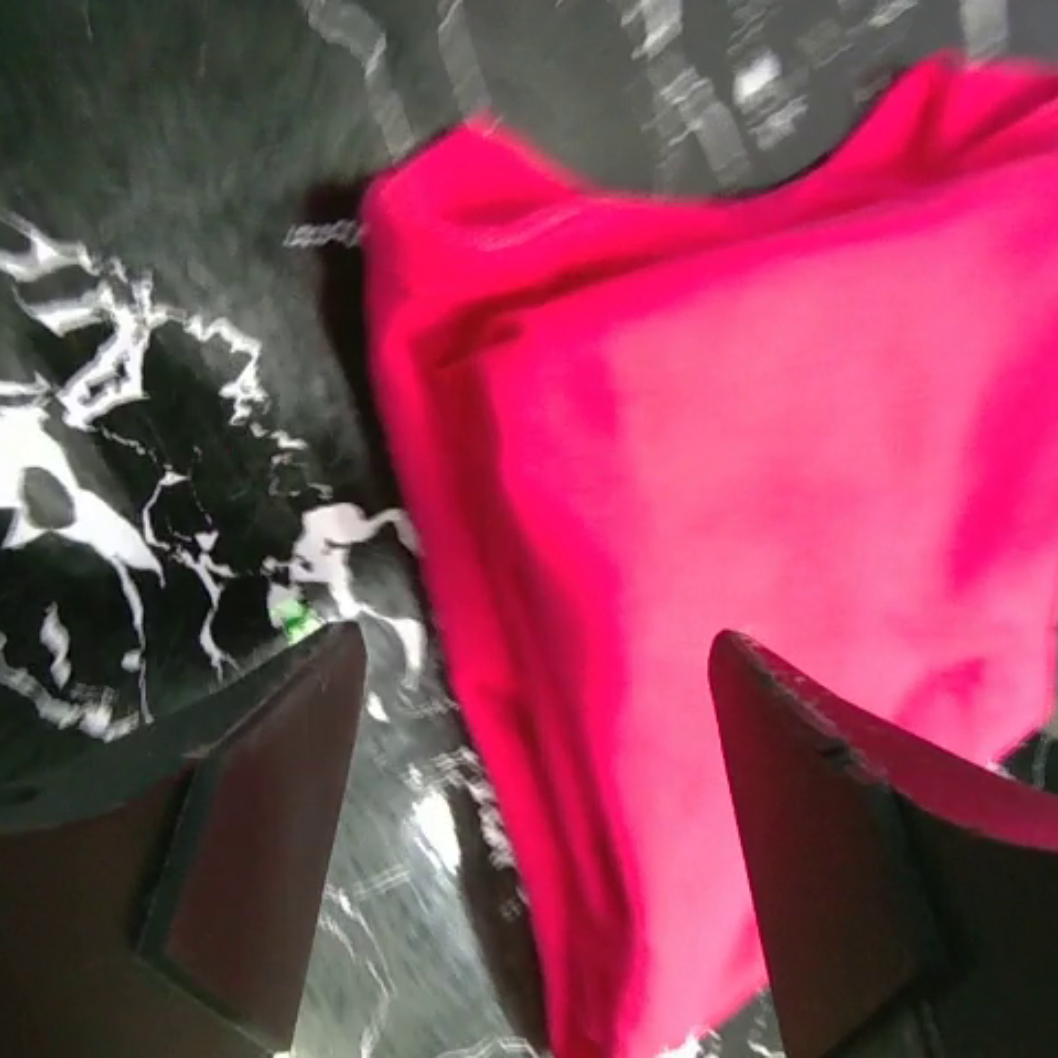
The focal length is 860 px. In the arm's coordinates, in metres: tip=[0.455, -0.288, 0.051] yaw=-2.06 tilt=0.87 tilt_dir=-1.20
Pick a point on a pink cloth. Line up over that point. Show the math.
Pink cloth: pixel (787, 417)
Spot straight below the gripper: (468, 614)
Gap right in the image ~ 0.068 m
Gap up in the image ~ 0.036 m
Image right, in the arm's axes = (cos(yaw), sin(yaw)) = (cos(-2.06), sin(-2.06)) = (-0.470, -0.883)
Image up, in the arm's axes = (-sin(yaw), cos(yaw)) = (0.883, -0.470)
Move = gap right * image right + gap up * image up = 0.068 * (-0.470, -0.883) + 0.036 * (0.883, -0.470) = (0.000, -0.077) m
New position = tip + move = (0.455, -0.288) + (0.000, -0.077) = (0.455, -0.365) m
Distance to move = sqrt(0.000**2 + (-0.077)**2) = 0.077 m
Lined up already (within 0.02 m)? 0.077 >= 0.02, so no
